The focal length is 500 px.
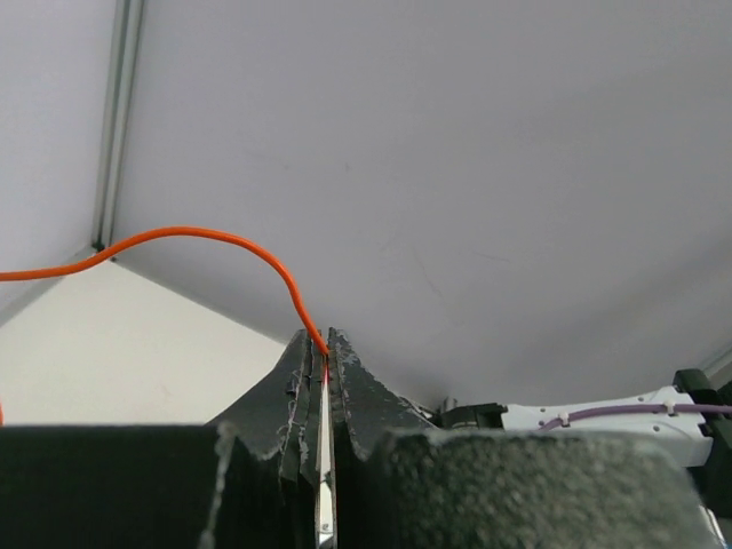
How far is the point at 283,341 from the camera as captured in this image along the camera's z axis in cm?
91.7

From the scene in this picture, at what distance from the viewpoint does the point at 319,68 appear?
650 millimetres

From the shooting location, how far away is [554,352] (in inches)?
33.14

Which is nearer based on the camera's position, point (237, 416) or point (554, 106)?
point (237, 416)

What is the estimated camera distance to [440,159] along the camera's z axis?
0.693 meters

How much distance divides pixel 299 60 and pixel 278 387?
2.090ft

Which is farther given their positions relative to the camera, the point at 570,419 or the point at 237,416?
the point at 570,419

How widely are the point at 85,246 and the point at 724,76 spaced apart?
97.1 cm

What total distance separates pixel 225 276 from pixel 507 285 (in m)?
0.473

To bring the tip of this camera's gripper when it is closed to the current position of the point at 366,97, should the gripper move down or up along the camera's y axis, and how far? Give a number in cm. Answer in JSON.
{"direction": "up", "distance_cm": 25.4}

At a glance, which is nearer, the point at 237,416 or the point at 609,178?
the point at 237,416

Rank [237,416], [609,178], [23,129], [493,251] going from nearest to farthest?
[237,416], [23,129], [609,178], [493,251]

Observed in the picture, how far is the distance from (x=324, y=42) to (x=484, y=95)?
0.703ft

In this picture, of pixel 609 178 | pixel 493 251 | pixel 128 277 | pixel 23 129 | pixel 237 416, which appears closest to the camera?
pixel 237 416

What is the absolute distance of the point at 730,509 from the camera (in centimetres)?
45.9

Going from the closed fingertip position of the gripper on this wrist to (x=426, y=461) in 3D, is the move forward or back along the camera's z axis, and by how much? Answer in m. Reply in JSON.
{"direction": "back", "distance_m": 0.117}

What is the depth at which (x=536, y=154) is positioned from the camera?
66.8 centimetres

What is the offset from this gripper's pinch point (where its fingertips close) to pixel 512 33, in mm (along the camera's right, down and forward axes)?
(184, -303, 447)

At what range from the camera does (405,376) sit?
92.4cm

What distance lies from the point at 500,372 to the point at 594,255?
0.264 metres

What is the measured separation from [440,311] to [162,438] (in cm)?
81.5

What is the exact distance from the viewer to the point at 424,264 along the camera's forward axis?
789mm

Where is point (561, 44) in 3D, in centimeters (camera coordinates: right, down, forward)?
(22.7, -26.9, 59.4)

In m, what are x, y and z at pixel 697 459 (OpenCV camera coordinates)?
(0.295, 0.165, 0.458)

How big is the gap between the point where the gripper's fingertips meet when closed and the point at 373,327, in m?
0.731

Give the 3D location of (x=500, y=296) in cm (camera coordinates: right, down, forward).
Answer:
(21.0, 3.5, 79.9)

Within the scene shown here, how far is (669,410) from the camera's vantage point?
458 millimetres
